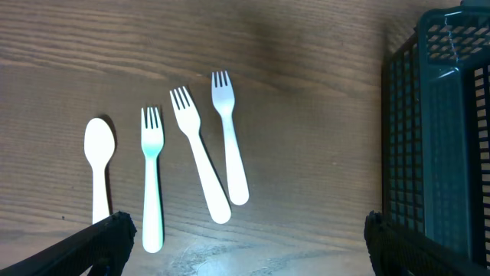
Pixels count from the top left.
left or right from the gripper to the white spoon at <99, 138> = Left
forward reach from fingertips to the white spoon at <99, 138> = 18.3 centimeters
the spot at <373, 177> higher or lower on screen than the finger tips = Higher
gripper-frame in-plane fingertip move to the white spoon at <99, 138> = Left by 16.9 centimeters; down by 5.2 centimeters
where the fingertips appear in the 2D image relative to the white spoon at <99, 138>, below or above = Below
